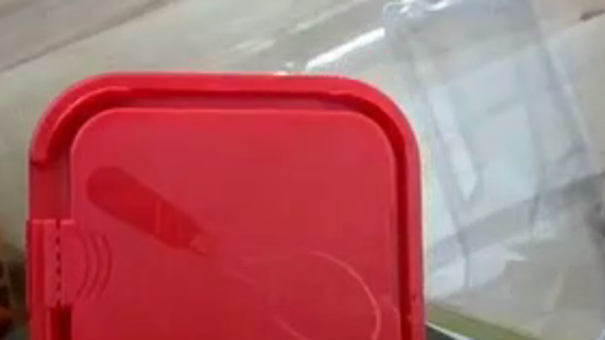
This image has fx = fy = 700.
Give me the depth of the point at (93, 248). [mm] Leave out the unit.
74
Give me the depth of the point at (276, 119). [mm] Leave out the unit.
82
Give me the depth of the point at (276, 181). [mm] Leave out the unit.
81
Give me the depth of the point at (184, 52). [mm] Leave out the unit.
169
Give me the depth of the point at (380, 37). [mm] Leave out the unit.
184
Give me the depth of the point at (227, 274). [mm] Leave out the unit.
78
